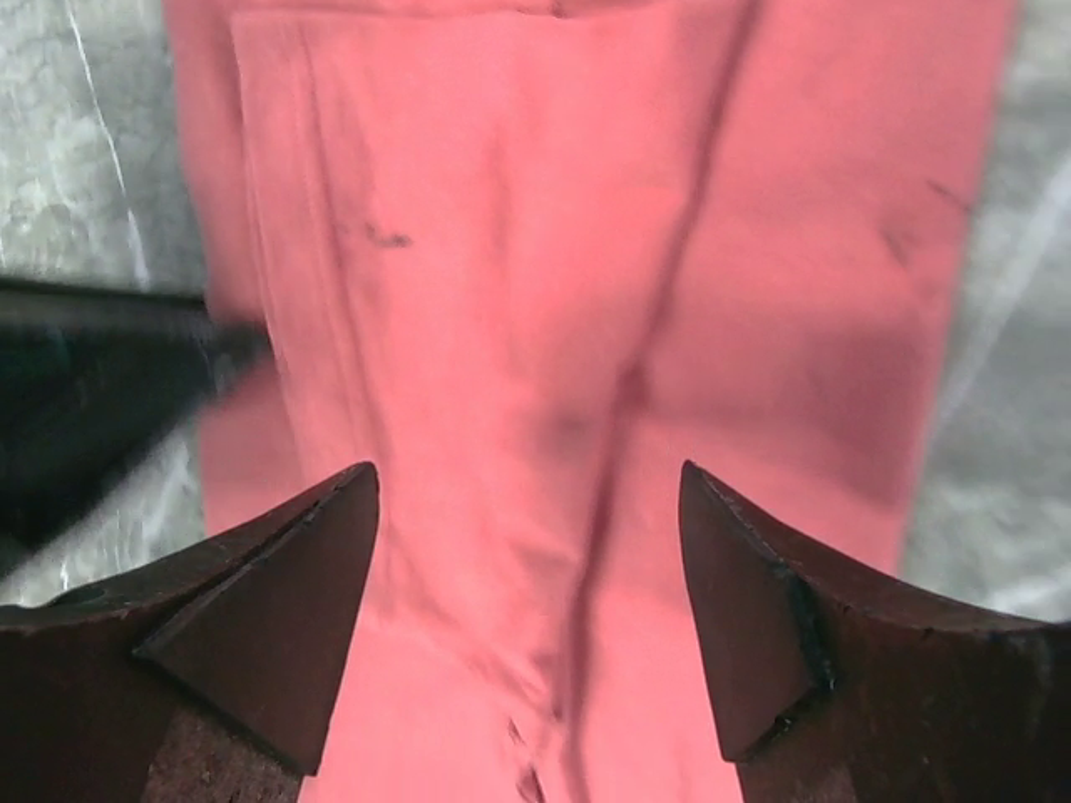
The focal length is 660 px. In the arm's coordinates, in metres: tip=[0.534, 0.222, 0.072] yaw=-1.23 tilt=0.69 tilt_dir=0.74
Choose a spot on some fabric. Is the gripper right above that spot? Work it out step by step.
Fabric: pixel (559, 251)
Going straight down, the gripper lands at: (584, 421)
Gap right in the image ≈ -0.008 m
Gap up in the image ≈ 0.049 m
Image right, in the arm's axes = (cos(yaw), sin(yaw)) = (cos(-1.23), sin(-1.23)) = (0.334, -0.942)
Image up, in the arm's axes = (-sin(yaw), cos(yaw)) = (0.942, 0.334)
Move = gap right × image right + gap up × image up = -0.008 × (0.334, -0.942) + 0.049 × (0.942, 0.334) = (0.043, 0.024) m
Target = tip + move = (0.534, 0.222) + (0.043, 0.024) = (0.577, 0.246) m
Length of the move = √(0.043² + 0.024²) = 0.049 m
Lined up (within 0.02 m)? 0.049 ≥ 0.02, so no
